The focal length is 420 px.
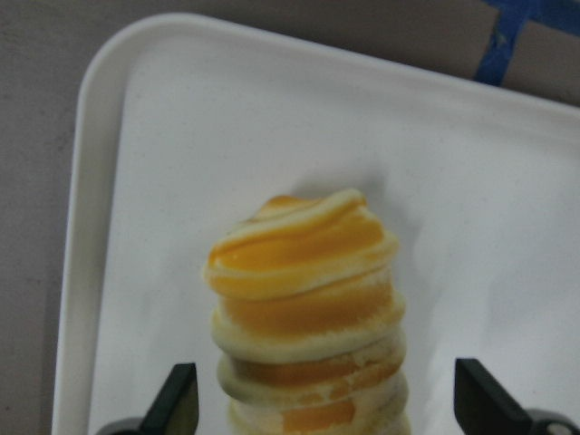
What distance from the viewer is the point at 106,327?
168 mm

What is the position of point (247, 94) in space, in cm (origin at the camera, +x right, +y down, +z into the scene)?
(-1.5, -4.2, 14.4)

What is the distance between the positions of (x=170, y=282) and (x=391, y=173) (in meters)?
0.093

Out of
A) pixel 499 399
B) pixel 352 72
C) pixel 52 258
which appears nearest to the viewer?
pixel 499 399

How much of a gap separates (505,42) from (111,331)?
0.181 m

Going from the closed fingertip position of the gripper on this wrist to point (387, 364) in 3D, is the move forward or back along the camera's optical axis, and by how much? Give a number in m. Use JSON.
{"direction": "back", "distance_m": 0.025}

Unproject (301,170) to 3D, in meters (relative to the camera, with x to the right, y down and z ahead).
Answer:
(0.003, -0.017, 0.152)

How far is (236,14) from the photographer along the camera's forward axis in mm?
139

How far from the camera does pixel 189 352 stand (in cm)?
17.2

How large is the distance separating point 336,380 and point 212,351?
0.064 meters

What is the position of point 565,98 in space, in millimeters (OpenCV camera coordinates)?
(97, -42, 148)

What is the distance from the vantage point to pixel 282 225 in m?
0.128

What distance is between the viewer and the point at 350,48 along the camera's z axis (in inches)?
5.60

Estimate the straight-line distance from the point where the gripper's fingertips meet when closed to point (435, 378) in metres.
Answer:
0.052

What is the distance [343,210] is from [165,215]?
0.068 m

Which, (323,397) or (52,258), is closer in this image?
(323,397)

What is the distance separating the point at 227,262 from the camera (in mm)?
129

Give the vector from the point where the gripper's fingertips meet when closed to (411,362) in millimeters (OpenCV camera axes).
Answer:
(38, 3, 15)

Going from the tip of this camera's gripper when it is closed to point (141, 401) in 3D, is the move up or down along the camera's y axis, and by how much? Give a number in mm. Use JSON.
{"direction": "down", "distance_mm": 21}

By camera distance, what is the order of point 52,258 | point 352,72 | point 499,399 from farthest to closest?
point 52,258 → point 352,72 → point 499,399

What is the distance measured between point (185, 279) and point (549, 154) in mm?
142

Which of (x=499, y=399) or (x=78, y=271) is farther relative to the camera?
(x=78, y=271)

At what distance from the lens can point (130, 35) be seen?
13.0cm

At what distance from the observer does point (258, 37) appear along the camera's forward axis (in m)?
0.134

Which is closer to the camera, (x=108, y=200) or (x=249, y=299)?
(x=249, y=299)

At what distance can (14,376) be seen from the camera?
6.97 inches

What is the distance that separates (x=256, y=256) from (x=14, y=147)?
9.8cm
